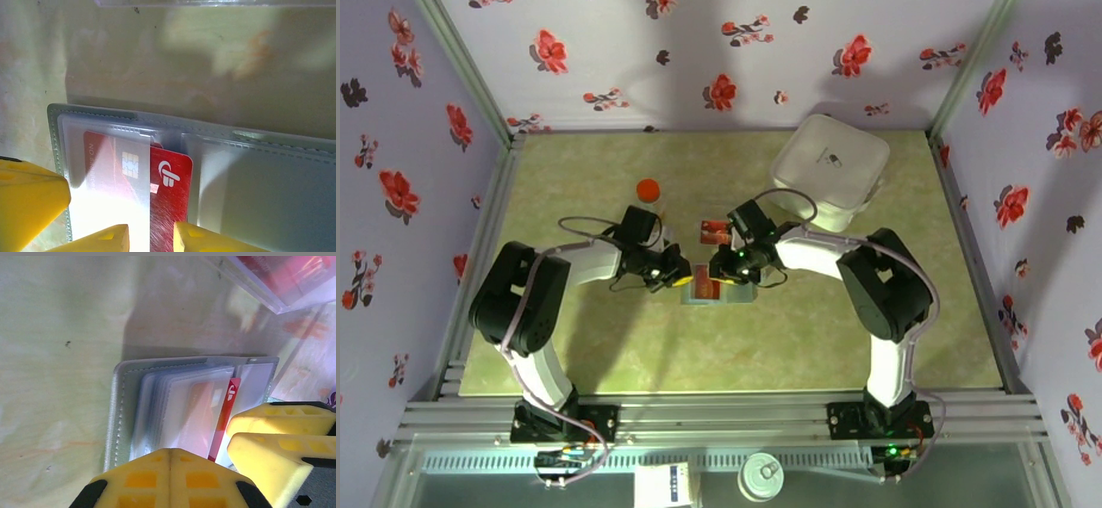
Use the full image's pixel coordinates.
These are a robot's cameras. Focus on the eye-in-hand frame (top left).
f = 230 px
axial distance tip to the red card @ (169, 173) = 8 millimeters
